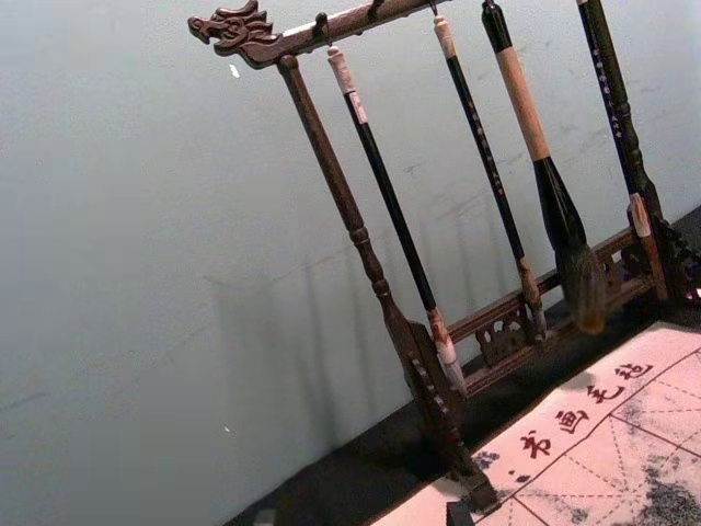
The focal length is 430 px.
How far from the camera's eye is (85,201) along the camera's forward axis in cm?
33.1

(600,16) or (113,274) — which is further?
(113,274)

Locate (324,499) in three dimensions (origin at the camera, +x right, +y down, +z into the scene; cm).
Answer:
(-1.8, 15.7, 27.8)

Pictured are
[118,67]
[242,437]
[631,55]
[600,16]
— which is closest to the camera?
[600,16]

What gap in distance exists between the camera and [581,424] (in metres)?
0.24

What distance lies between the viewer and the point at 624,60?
18.28 inches

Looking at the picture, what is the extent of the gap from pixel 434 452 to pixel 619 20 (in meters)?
0.47

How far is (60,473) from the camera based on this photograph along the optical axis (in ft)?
1.19

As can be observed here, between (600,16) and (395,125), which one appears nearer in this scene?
(600,16)

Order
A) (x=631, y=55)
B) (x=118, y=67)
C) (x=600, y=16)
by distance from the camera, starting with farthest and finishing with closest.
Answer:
1. (x=631, y=55)
2. (x=118, y=67)
3. (x=600, y=16)

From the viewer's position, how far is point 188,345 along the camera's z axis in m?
0.38

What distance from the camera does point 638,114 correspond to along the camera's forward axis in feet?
1.58

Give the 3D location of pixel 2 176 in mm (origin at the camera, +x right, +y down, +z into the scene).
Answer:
(-255, -58, 312)

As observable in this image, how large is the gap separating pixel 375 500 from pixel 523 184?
328mm

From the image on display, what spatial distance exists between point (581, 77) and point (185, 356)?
18.91 inches

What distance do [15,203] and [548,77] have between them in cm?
48.7

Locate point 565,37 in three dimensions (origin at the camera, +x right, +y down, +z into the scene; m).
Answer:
(0.218, -0.223, 0.436)

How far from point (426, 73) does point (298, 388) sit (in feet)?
1.03

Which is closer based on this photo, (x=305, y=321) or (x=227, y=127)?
(x=227, y=127)

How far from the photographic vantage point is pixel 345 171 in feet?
1.28

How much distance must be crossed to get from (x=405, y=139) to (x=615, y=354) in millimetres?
244

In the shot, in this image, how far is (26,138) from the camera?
313mm

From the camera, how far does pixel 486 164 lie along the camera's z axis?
11.81 inches
